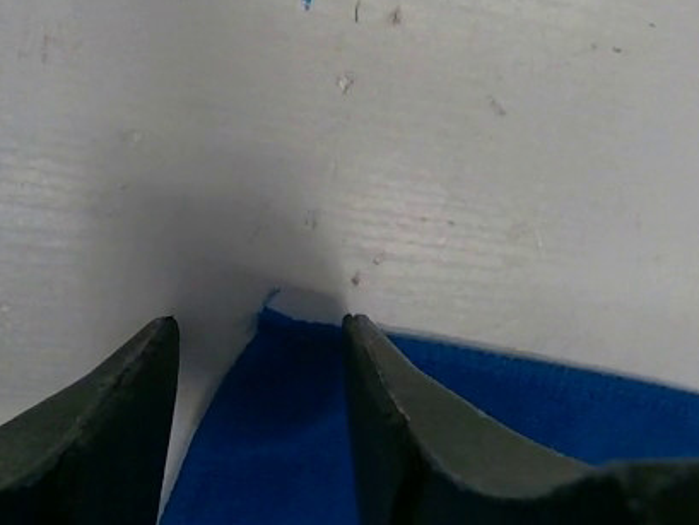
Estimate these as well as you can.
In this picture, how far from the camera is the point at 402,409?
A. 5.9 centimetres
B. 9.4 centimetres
B
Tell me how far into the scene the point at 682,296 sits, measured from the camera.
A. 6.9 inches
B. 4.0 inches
A
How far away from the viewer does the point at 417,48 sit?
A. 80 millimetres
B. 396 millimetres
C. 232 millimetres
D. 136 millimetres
D
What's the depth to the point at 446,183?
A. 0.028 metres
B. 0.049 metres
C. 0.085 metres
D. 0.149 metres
D
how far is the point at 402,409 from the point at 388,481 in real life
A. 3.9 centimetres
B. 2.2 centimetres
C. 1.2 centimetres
C
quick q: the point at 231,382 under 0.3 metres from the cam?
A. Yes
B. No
A
